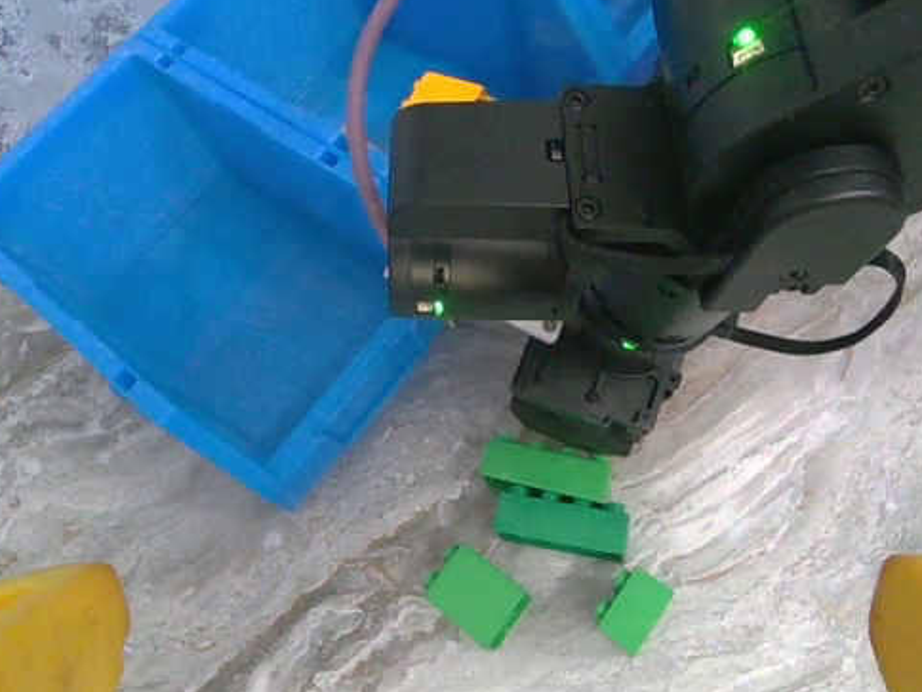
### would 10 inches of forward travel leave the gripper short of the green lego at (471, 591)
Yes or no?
No.

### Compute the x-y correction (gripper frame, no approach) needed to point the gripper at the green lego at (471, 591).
Left: 0.009 meters, then down: 0.193 meters.

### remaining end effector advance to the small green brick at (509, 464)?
~0.237 meters.

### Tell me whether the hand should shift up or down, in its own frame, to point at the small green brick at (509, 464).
Down.

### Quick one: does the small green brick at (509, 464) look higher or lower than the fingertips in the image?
Higher.

